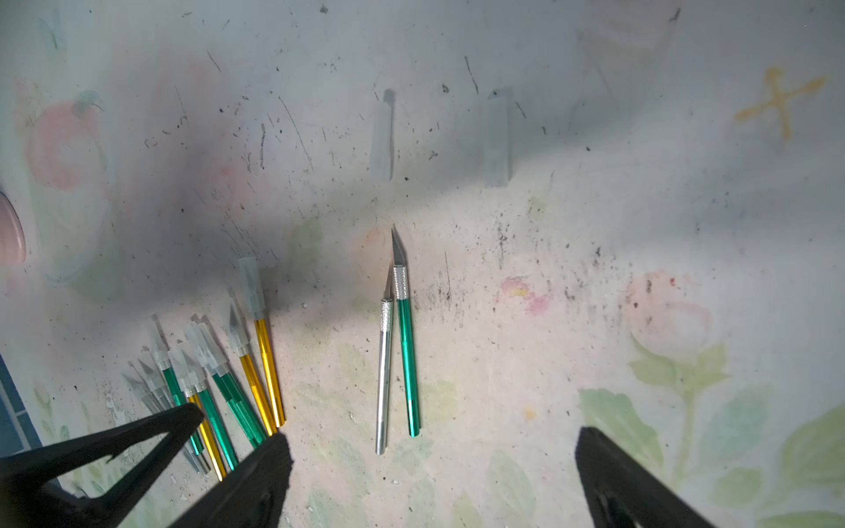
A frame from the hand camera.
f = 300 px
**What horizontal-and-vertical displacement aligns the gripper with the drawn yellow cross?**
Right: 139 millimetres, then up: 102 millimetres

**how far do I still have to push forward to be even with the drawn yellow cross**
80 millimetres

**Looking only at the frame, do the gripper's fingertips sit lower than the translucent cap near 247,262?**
Yes

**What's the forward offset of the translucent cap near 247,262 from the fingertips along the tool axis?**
152 millimetres

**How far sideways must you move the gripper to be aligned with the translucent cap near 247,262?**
Left: 144 millimetres

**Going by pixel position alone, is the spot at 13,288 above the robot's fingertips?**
Yes

